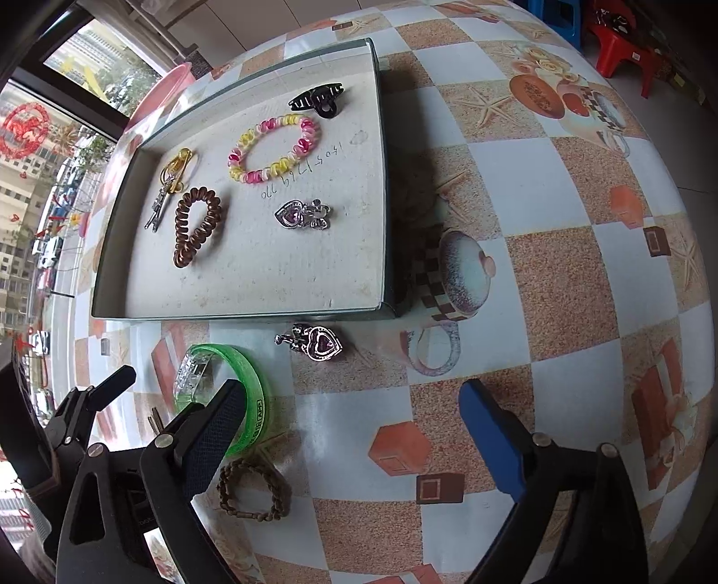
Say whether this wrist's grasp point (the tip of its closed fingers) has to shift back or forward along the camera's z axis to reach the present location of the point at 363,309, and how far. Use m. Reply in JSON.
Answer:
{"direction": "back", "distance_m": 0.021}

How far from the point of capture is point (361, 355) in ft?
0.462

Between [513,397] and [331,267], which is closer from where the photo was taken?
[513,397]

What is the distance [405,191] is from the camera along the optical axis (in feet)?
0.480

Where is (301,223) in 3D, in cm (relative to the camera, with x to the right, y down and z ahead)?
(-2.9, -4.8, 15.4)

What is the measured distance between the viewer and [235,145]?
0.193 metres

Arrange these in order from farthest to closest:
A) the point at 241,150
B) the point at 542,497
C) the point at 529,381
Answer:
the point at 241,150 > the point at 529,381 > the point at 542,497

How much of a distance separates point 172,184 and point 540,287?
303 mm

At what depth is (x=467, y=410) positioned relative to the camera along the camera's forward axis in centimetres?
9.9

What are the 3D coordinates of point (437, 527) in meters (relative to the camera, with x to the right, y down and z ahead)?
(0.048, 0.124, 0.113)

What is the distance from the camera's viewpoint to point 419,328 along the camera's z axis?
0.440 feet

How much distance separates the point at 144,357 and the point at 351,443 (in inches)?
7.94

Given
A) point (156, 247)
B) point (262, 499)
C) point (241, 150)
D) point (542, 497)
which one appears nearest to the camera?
point (542, 497)

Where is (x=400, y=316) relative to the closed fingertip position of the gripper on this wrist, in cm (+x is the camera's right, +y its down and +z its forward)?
(2.3, -3.2, 0.9)

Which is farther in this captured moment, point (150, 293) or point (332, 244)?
point (150, 293)

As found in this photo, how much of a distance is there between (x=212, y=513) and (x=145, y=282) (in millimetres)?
212

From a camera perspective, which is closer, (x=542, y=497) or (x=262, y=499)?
(x=542, y=497)

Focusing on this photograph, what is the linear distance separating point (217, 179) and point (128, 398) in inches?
9.11

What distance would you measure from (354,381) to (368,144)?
143 mm

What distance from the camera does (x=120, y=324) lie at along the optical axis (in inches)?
8.61

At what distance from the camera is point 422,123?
14.9cm

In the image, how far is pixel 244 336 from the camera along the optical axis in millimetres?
164

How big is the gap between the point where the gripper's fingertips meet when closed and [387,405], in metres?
0.022

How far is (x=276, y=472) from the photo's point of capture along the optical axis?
0.145m

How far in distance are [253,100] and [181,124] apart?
91 mm

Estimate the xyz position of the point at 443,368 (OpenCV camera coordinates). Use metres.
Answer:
(0.045, 0.030, 0.128)

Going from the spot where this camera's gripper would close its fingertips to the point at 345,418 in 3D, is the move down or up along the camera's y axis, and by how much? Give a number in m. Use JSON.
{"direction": "down", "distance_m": 0.022}
